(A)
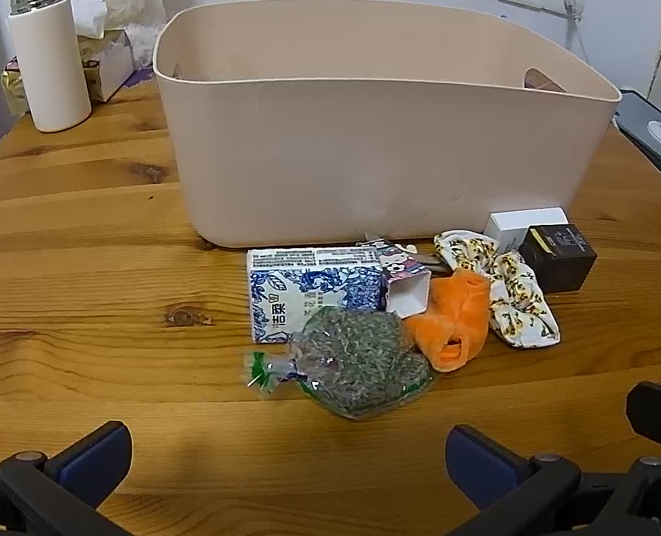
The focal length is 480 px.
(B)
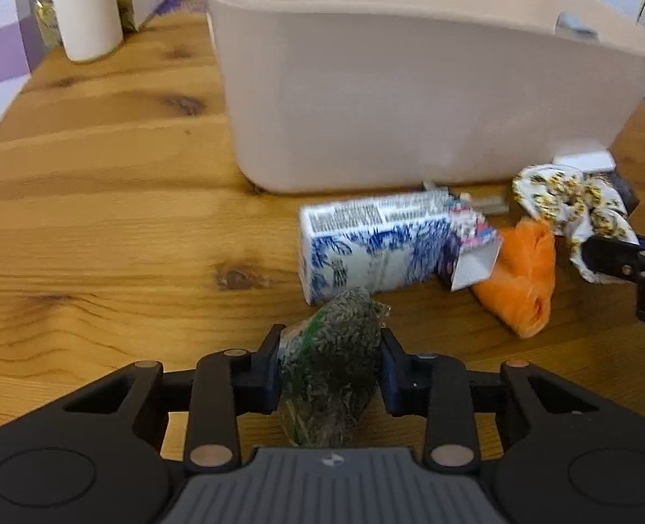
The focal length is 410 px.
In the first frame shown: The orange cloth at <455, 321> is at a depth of 24.1 centimeters.
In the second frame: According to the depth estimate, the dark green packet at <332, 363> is 12.2 centimeters from the camera.
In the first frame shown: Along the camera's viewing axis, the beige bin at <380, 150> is 24.7 centimeters out.
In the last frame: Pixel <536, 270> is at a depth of 18.9 centimeters.
